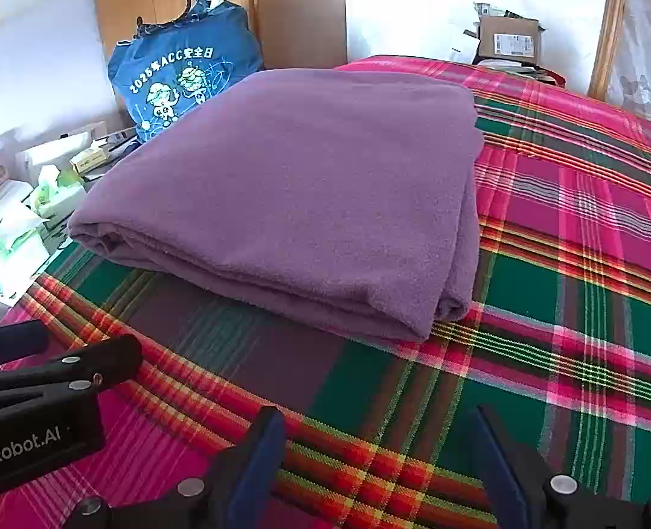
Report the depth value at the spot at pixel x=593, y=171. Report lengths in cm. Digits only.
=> 23.2
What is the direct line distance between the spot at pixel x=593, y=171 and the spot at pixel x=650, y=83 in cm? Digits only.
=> 148.2
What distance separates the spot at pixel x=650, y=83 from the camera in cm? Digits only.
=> 94.8
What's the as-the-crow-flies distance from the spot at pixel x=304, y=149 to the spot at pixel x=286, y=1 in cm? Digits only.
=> 107.1
